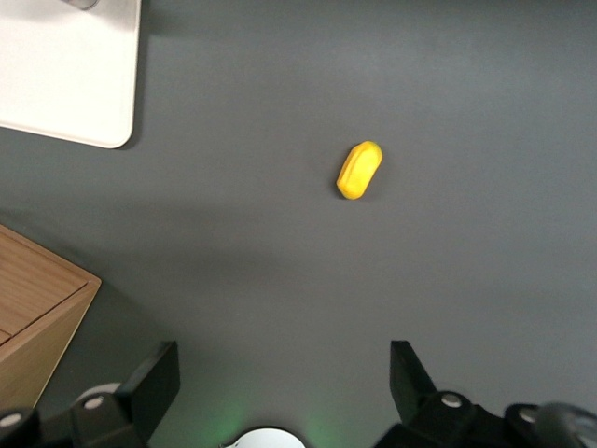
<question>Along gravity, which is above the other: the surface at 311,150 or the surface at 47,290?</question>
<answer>The surface at 47,290.</answer>
